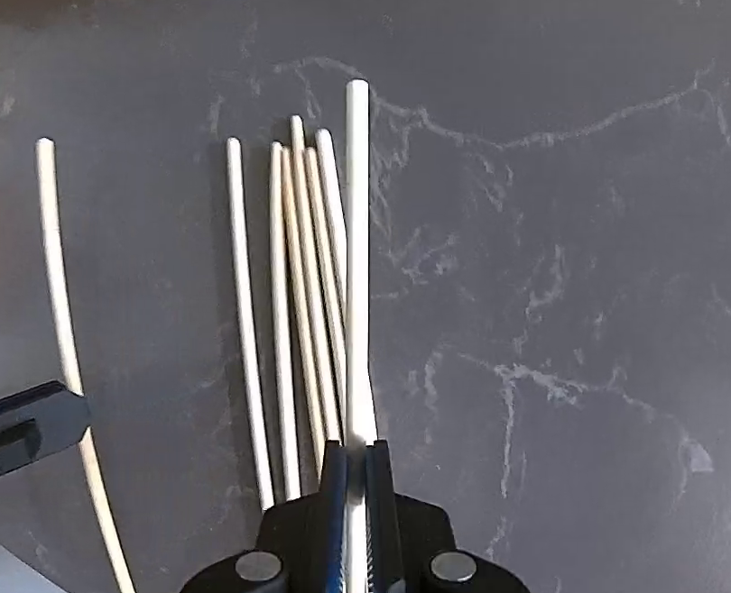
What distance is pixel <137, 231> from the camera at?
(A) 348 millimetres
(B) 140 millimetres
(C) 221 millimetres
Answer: C
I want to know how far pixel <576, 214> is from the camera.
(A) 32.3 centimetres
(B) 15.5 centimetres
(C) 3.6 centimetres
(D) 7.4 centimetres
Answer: B
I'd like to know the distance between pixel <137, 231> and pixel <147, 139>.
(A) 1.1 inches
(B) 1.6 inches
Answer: B
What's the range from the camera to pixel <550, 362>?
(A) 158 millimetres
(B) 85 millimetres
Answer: A
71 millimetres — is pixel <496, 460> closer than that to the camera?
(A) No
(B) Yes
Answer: A
